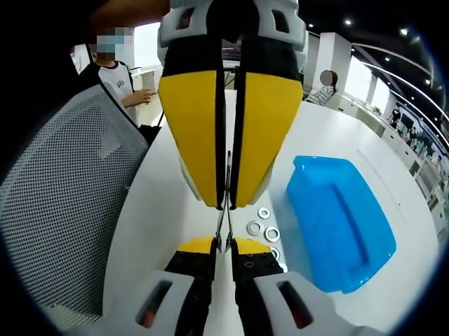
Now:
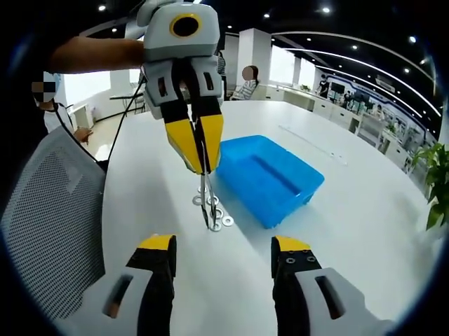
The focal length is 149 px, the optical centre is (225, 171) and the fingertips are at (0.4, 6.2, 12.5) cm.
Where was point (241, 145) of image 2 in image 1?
[325, 167]
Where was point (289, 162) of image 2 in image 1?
[369, 207]
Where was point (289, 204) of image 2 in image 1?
[355, 275]
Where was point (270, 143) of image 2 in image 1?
[356, 175]
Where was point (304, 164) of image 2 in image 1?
[383, 216]
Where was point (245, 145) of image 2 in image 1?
[330, 168]
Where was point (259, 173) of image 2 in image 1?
[335, 212]
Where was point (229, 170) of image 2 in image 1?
[302, 195]
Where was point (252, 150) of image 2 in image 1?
[335, 176]
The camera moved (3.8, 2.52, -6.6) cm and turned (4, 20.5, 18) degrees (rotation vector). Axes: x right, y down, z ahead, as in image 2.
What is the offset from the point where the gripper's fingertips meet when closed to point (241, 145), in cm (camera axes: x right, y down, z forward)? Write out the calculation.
Match in image 1: (325, 167)
Lens distortion: too large to triangulate
Depth by eye: about 29.3 cm
Right of the camera = (x - centre x) * depth / focal length = (241 - 225) * 29.3 / 149 = 3.1 cm
Down from the camera = (y - centre y) * depth / focal length = (145 - 171) * 29.3 / 149 = -5.1 cm
From the fingertips = (right, down, depth) - fingertips = (3.1, -5.1, 29.3) - (0.4, 6.2, 12.5) = (2.7, -11.3, 16.8) cm
Between the fingers? no
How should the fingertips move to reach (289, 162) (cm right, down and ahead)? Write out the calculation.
Match in image 1: (369, 207)
Lens distortion: too large to triangulate
Depth by eye: about 25.6 cm
Right of the camera: about 11.8 cm
Down from the camera: about -1.7 cm
From the fingertips = (right, down, depth) - fingertips = (11.8, -1.7, 25.6) - (0.4, 6.2, 12.5) = (11.4, -7.9, 13.1) cm
Between the fingers? no
